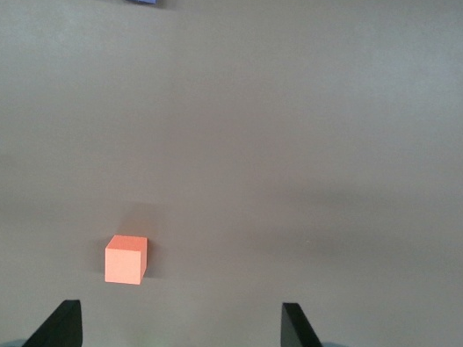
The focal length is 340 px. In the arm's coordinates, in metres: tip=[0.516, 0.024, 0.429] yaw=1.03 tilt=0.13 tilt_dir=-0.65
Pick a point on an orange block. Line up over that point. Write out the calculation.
Orange block: at (126, 259)
Where the gripper would land: (201, 158)
Offset right in the image ~ -0.127 m
Offset up in the image ~ -0.161 m
Image right, in the arm's axes = (cos(yaw), sin(yaw)) = (cos(1.03), sin(1.03)) = (0.515, 0.857)
Image up, in the arm's axes = (-sin(yaw), cos(yaw)) = (-0.857, 0.515)
Move = offset right * image right + offset up * image up = -0.127 * (0.515, 0.857) + (-0.161) * (-0.857, 0.515) = (0.073, -0.192) m
Goal = tip + move = (0.516, 0.024) + (0.073, -0.192) = (0.589, -0.168) m
Length of the move = sqrt(0.073**2 + (-0.192)**2) = 0.205 m
Lined up before moving (within 0.02 m)? 0.205 >= 0.02, so no
